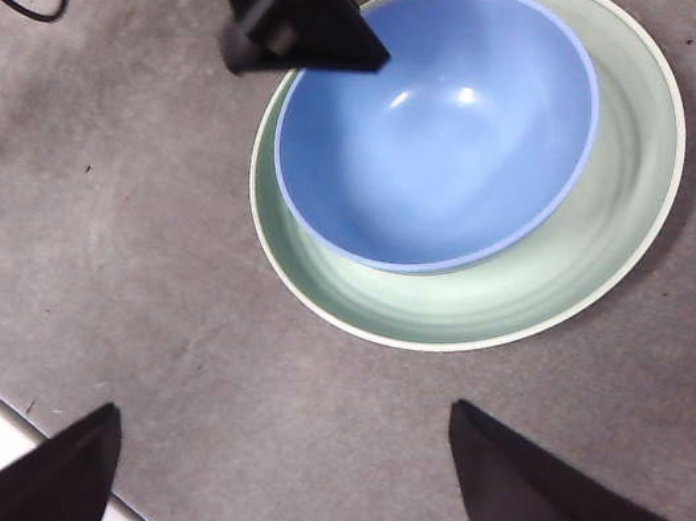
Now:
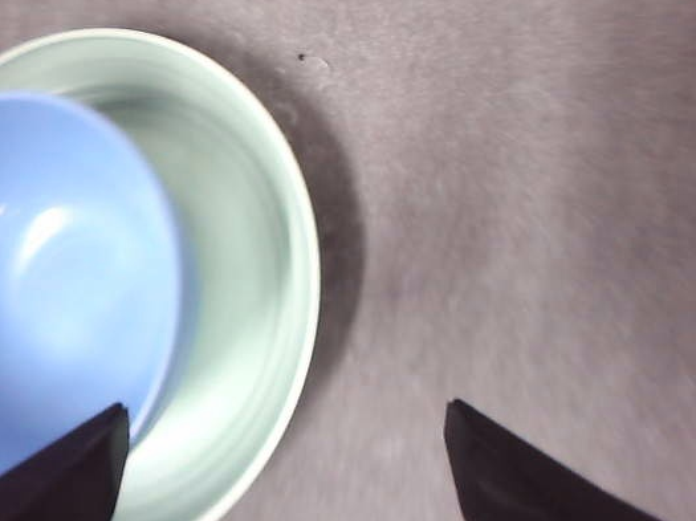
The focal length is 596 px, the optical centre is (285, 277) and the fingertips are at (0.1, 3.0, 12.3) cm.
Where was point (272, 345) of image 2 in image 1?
[581, 257]
